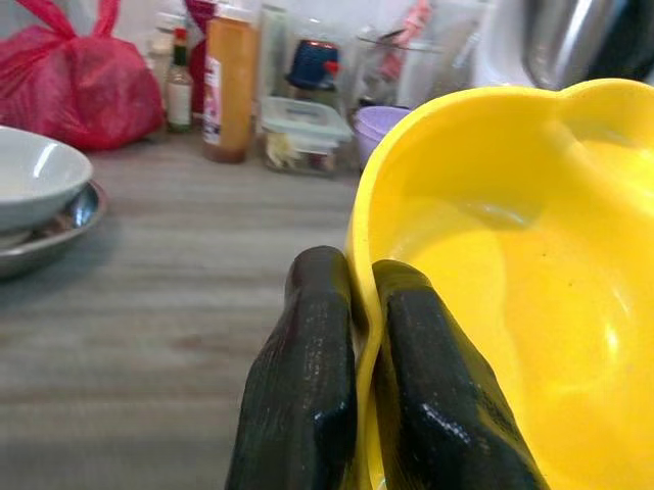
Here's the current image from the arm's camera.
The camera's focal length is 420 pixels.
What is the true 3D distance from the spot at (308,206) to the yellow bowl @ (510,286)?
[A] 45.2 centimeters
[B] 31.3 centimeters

[B]

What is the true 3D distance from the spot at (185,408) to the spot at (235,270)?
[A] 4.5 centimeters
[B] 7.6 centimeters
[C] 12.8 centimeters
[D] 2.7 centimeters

[C]

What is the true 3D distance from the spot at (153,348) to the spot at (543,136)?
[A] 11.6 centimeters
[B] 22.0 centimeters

[B]

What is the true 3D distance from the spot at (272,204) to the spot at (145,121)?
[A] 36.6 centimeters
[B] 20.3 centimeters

[B]

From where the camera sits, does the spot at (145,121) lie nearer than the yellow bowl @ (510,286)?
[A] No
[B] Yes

[A]

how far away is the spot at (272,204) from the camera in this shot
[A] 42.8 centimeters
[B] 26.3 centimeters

[A]

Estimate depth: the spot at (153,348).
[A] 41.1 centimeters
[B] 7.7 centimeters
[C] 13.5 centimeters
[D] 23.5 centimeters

[D]

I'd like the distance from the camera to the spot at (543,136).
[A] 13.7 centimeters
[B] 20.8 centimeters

[A]

